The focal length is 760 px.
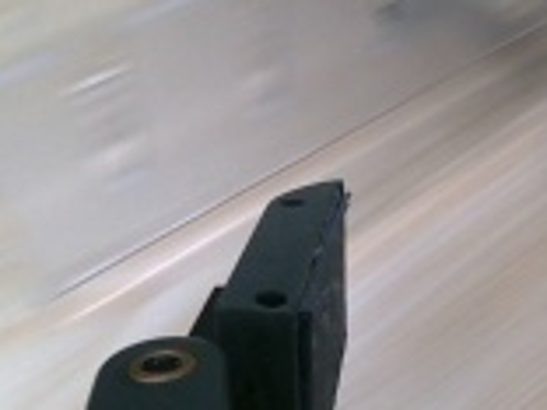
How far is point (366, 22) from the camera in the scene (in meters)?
0.199

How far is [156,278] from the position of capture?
0.676 feet

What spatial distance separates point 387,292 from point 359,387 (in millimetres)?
27

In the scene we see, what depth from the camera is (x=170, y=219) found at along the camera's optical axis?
208mm

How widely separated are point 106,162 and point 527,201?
11.2 centimetres

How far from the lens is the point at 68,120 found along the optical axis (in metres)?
0.167

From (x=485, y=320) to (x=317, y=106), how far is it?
2.89 inches

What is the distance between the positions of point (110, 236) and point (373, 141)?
0.079 m

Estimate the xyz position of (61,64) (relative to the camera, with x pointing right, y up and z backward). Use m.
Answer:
(-0.039, 0.027, -0.158)

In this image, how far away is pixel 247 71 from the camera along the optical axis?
0.187m

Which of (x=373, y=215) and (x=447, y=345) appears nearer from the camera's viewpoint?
(x=447, y=345)

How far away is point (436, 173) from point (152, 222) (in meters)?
0.080

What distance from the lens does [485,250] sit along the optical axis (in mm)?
201

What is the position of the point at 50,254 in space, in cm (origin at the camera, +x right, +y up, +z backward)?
(-5.1, -1.2, -19.1)

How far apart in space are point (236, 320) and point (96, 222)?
0.118 metres

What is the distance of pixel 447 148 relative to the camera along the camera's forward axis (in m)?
0.224

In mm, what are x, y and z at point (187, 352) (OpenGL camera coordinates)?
(-8, -15, -80)

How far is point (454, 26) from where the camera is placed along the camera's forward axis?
0.222m

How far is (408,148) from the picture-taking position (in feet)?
0.737
